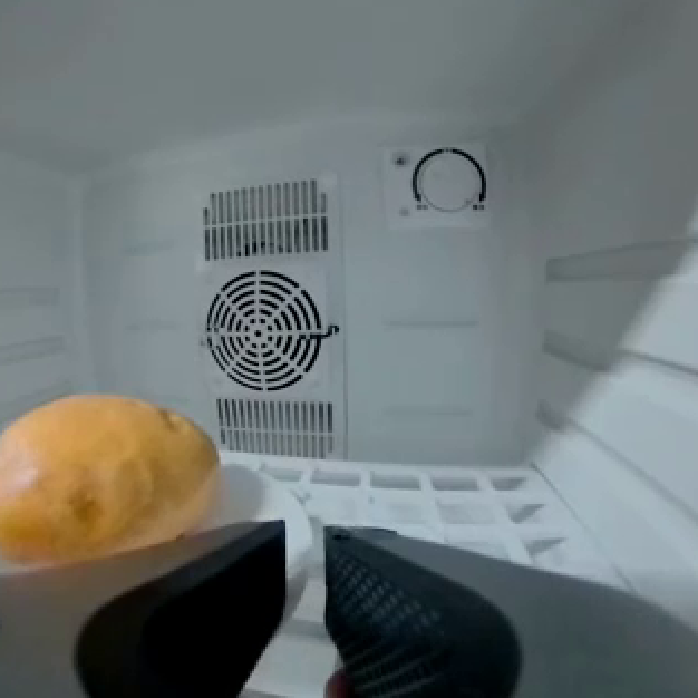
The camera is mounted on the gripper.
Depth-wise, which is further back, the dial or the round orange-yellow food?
dial
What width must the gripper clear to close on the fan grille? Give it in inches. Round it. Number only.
3
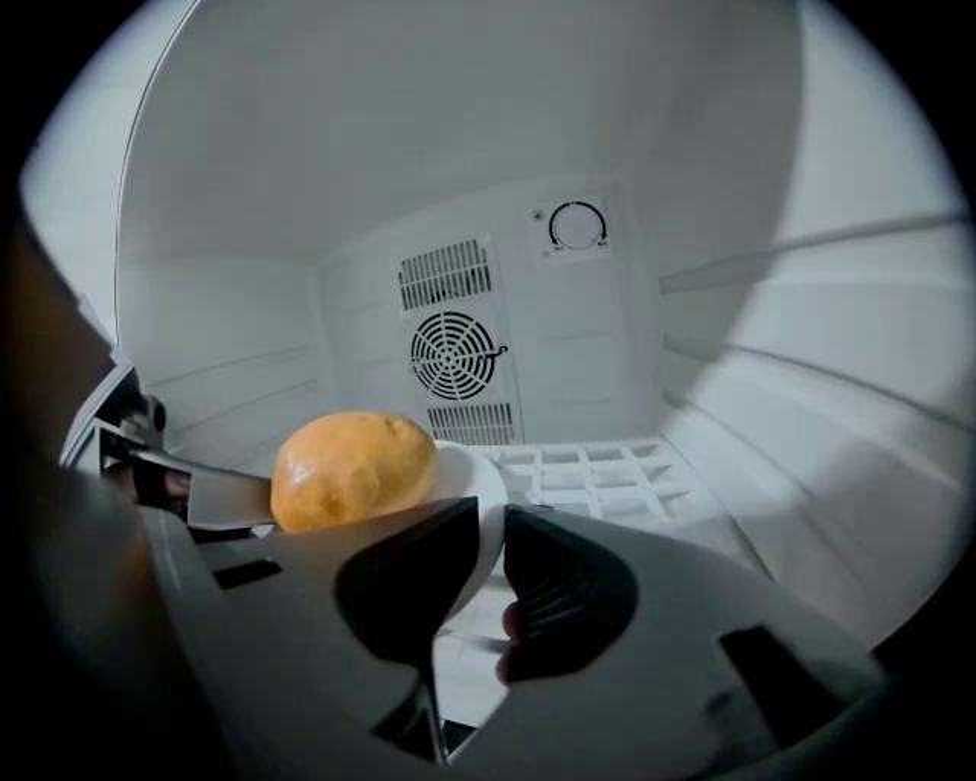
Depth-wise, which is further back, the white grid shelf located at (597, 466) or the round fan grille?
round fan grille
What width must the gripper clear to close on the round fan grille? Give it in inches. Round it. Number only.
3
